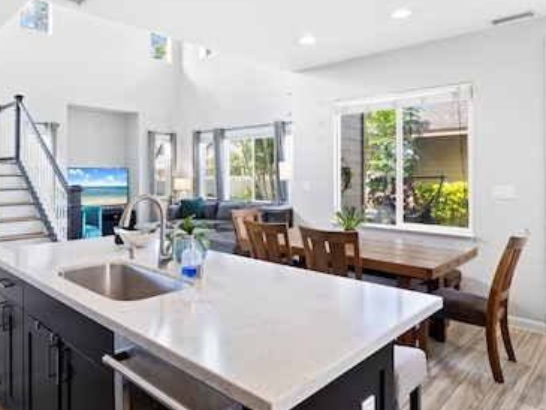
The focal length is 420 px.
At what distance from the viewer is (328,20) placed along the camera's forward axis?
359 cm

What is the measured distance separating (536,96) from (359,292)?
3.07 meters

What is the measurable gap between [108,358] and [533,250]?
12.3 feet

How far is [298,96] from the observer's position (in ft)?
17.5

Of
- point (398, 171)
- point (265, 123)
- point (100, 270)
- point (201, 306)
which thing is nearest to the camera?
point (201, 306)

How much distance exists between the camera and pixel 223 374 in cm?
98

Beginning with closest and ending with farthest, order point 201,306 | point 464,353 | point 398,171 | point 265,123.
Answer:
1. point 201,306
2. point 464,353
3. point 398,171
4. point 265,123

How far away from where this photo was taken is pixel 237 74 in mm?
7350

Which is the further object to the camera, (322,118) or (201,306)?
(322,118)

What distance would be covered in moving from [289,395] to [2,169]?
5901 millimetres

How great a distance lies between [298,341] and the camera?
1.20m

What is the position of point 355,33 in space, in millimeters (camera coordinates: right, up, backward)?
(740, 1599, -3952)

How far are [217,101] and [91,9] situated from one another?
4636 mm

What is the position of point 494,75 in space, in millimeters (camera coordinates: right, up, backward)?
(1941, 1170, -3987)

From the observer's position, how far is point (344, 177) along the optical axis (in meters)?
5.09

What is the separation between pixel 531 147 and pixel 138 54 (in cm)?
667

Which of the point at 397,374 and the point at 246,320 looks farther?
the point at 397,374

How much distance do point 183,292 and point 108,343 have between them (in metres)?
0.35

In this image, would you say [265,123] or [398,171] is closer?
[398,171]

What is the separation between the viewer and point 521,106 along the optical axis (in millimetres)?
3872

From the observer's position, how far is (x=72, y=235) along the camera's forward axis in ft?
14.4

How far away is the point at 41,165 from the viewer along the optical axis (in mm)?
5082

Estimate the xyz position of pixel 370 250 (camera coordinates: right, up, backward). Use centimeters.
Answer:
(75, -35, -353)
